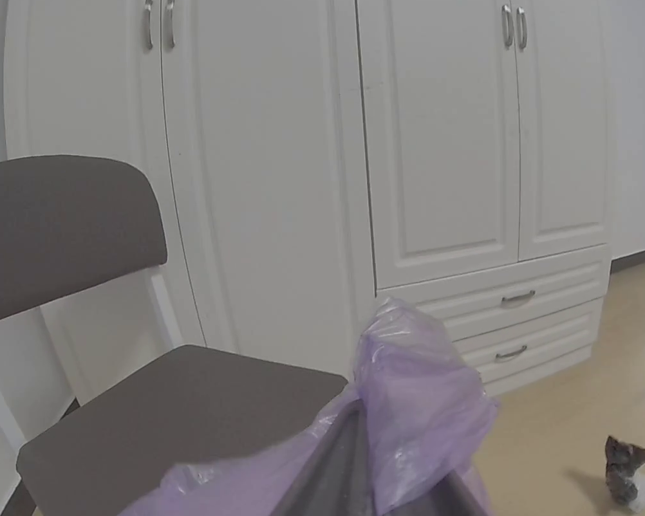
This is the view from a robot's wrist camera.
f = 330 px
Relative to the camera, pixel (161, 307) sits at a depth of 0.616 m.
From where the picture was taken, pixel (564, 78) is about 0.659 m away.
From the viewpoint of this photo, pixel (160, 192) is 0.642 m away.
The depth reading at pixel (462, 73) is 0.636 m.
